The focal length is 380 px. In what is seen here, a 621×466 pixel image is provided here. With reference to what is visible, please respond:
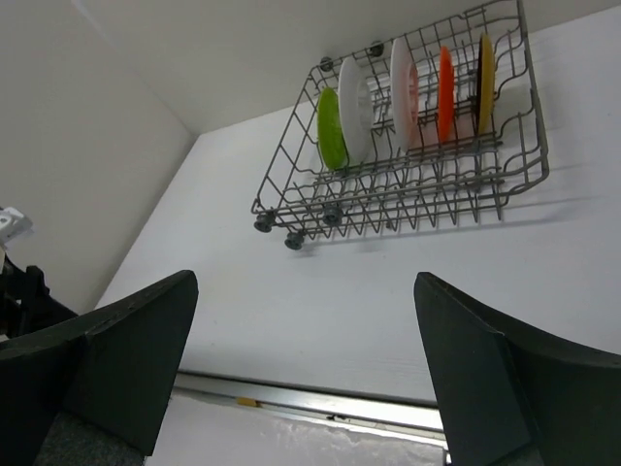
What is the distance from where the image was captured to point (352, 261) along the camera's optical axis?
587mm

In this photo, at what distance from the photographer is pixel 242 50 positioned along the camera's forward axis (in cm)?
91.6

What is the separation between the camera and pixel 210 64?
97.0 centimetres

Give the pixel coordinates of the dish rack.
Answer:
[535, 126]

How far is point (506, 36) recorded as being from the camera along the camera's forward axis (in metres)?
0.737

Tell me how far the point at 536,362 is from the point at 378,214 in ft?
1.835

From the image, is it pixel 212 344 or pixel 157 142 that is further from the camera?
pixel 157 142

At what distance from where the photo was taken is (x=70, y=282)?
2.747 ft

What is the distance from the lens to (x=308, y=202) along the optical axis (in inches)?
28.60

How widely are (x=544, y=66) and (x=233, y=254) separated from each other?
648 mm

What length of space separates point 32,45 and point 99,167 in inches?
11.25

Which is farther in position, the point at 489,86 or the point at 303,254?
the point at 303,254

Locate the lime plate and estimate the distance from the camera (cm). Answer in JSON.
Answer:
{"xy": [332, 128], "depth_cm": 67.7}

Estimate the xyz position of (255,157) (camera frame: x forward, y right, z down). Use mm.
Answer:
(922, -153, -175)

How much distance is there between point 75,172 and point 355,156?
666mm

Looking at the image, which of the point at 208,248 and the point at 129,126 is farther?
the point at 129,126

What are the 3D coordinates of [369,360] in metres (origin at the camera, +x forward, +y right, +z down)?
(0.479, 0.063, 0.164)

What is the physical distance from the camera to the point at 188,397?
570 mm

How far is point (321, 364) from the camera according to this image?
1.665 ft
